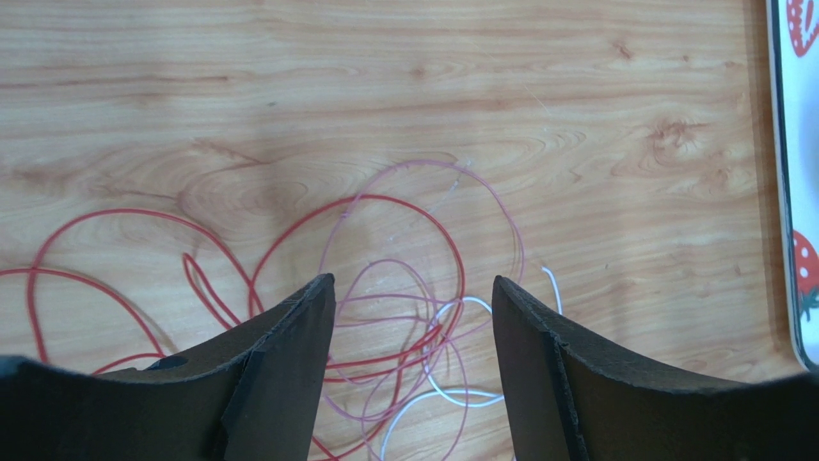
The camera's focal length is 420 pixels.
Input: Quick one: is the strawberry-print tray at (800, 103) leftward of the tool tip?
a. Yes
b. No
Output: b
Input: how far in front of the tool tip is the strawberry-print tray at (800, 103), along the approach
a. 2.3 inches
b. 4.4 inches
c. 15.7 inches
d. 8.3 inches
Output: d
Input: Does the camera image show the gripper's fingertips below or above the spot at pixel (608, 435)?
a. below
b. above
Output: b
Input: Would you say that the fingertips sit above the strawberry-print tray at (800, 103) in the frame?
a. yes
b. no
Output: b
